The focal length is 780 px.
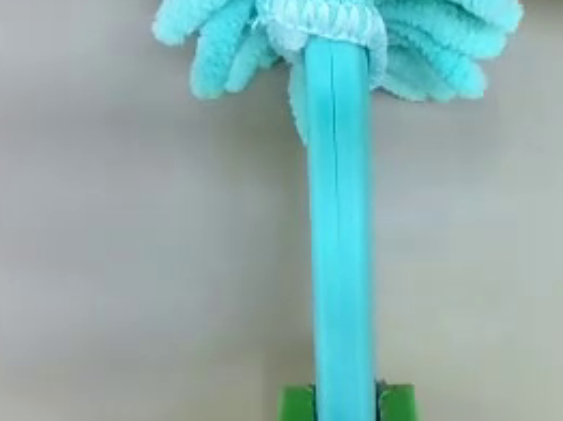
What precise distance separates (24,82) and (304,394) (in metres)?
0.103

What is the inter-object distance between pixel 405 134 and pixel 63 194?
0.085m

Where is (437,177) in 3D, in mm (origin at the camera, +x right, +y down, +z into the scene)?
(39, -8, 191)

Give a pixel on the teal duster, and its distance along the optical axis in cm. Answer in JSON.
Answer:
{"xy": [338, 1], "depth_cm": 12.2}

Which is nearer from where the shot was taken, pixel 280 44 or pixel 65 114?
pixel 280 44

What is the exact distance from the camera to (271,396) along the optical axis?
190 millimetres

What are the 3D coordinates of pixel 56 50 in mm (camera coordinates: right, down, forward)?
(-55, -39, 183)

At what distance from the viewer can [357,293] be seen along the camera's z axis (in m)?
0.125

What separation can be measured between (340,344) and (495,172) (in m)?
0.086

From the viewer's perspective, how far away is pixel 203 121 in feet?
0.611

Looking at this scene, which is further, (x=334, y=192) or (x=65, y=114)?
(x=65, y=114)

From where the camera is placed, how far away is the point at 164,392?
189 mm

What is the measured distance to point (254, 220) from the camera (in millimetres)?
188

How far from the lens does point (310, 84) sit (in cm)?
12.7

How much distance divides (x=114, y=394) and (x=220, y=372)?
0.027m

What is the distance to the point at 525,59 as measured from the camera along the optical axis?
19.1 cm

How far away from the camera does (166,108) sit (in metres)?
0.186
